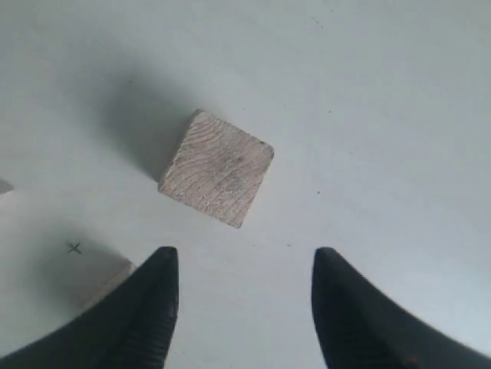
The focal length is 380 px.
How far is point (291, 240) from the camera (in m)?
0.263
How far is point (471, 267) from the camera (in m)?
0.296
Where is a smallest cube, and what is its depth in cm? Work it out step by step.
Position in the image: (215, 172)
Edges: (197, 209), (237, 128)
Apparent size = √((237 − 197)² + (209 − 128)²) = 90 px
Physical size ≈ 4.8 cm
Distance = focal length × physical size ÷ apparent size = 380 × 4.8 ÷ 90 = 20.3 cm
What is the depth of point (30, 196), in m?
0.226
